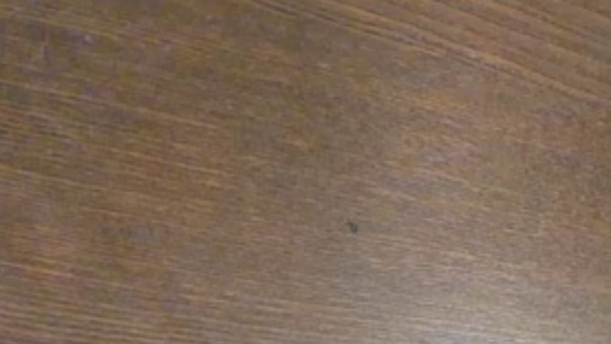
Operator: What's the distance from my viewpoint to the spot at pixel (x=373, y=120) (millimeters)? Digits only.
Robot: 272
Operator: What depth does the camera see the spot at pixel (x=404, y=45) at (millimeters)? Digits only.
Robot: 270
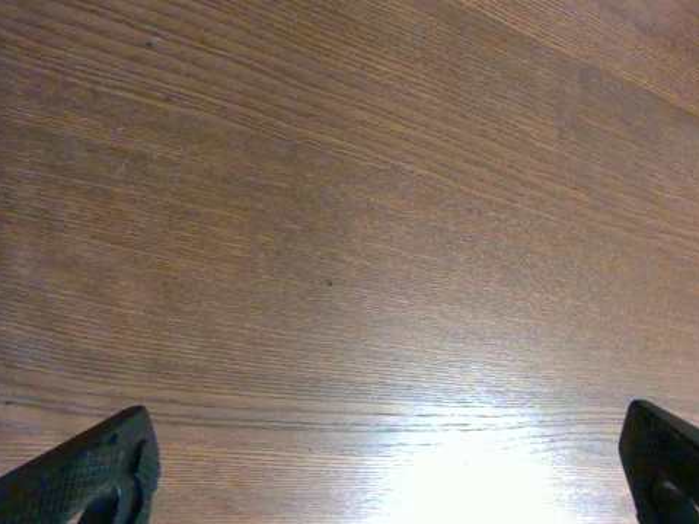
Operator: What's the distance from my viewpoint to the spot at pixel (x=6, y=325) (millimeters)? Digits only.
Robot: 239
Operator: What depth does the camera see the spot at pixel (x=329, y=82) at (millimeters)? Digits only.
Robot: 260
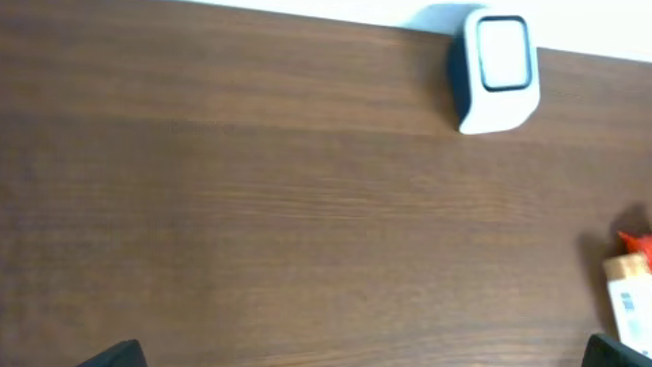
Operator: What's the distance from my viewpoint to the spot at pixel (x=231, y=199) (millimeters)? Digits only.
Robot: 469
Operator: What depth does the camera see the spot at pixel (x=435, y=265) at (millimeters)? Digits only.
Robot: 482
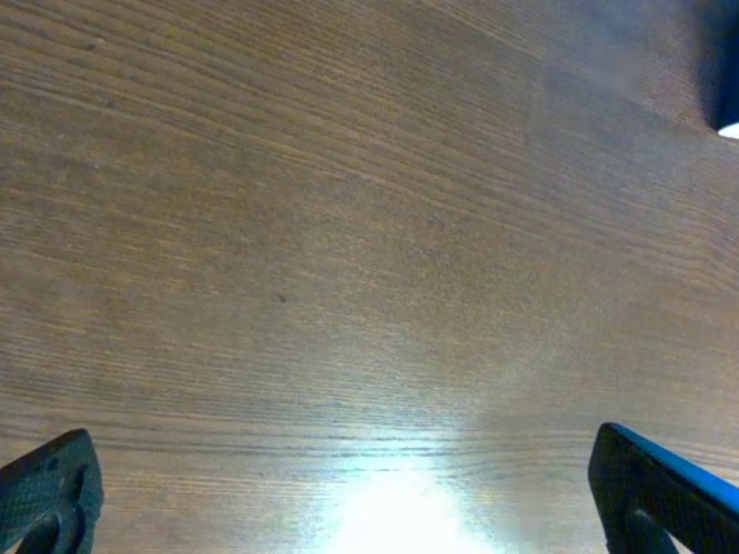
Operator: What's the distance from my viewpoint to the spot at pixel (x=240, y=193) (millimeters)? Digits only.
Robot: 256
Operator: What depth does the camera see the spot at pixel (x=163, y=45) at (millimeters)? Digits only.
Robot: 231
